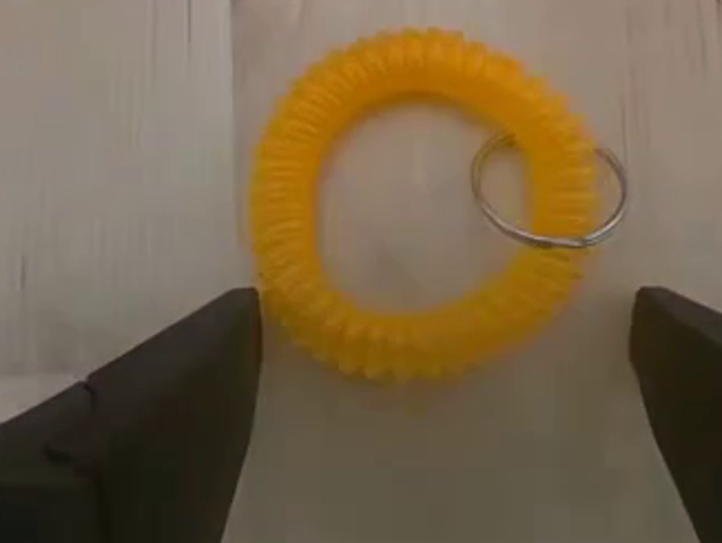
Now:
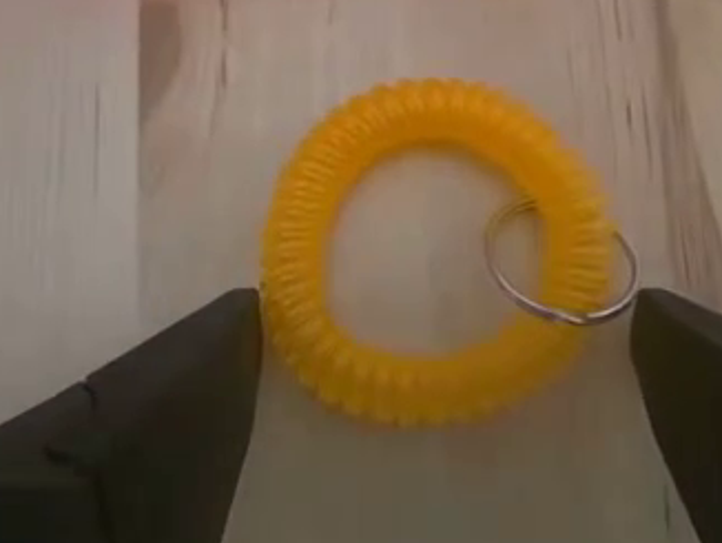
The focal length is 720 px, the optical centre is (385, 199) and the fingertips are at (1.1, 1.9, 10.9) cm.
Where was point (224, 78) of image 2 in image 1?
out of view
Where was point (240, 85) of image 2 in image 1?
out of view
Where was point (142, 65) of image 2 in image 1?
out of view
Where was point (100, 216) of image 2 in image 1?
[196, 103]
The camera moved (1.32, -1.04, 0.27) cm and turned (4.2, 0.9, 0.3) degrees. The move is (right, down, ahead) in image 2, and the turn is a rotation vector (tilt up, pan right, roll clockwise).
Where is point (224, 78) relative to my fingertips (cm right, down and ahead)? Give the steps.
Match in image 1: out of view, so can't triangulate
Estimated depth ≈ 12.2 cm
Right of the camera = (x - centre x) * depth / focal length = (224 - 385) * 12.2 / 720 = -2.7 cm
Down from the camera = (y - centre y) * depth / focal length = (78 - 199) * 12.2 / 720 = -2.1 cm
From the fingertips = (right, down, depth) - fingertips = (-2.7, -2.1, 12.2) - (1.1, 1.9, 10.9) = (-3.8, -4.0, 1.3) cm
Between the fingers? no
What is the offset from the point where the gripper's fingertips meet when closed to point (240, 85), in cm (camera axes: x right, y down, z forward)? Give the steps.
Match in image 1: out of view, so can't triangulate
Estimated depth ≈ 12.2 cm
Right of the camera = (x - centre x) * depth / focal length = (240 - 385) * 12.2 / 720 = -2.5 cm
Down from the camera = (y - centre y) * depth / focal length = (85 - 199) * 12.2 / 720 = -1.9 cm
From the fingertips = (right, down, depth) - fingertips = (-2.5, -1.9, 12.2) - (1.1, 1.9, 10.9) = (-3.6, -3.8, 1.3) cm
Between the fingers? no
